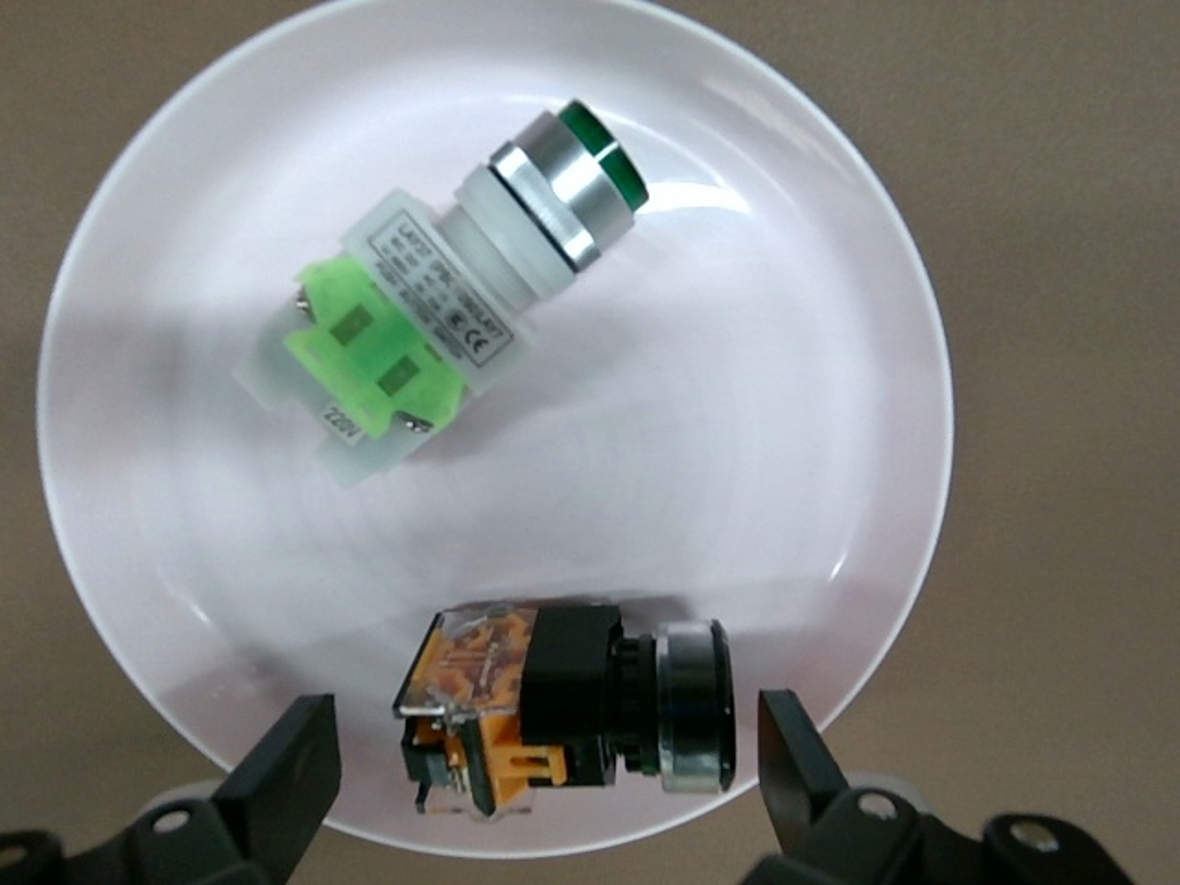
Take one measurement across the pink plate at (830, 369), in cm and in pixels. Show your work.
Actual size: about 18.1 cm
Edge pixels: (37, 429), (954, 429)
Size in pixels = 954 - 37 = 917 px
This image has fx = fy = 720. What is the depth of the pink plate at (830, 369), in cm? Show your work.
Depth = focal length * actual size / size in pixels = 720 * 18.1 / 917 = 14.2 cm
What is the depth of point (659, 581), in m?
0.17
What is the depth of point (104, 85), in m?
0.14
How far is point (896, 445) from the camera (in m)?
0.15
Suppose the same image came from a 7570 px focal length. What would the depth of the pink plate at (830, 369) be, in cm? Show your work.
Depth = focal length * actual size / size in pixels = 7570 * 18.1 / 917 = 149.4 cm
